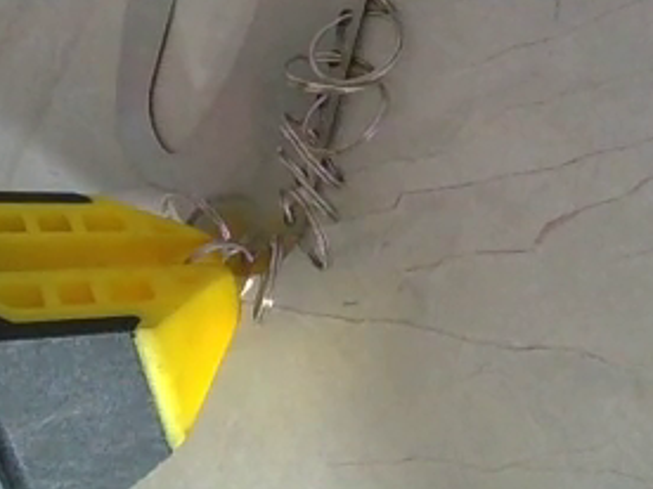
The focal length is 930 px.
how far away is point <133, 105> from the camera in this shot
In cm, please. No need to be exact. That's 27 cm.
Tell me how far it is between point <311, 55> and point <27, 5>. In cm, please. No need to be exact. Around 12 cm.
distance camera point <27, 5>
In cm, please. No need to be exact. It's 29 cm away.
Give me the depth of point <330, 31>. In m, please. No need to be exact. Point <330, 31> sits about 0.23 m away.
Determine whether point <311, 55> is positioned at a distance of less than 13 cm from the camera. No.
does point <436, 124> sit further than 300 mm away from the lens No.
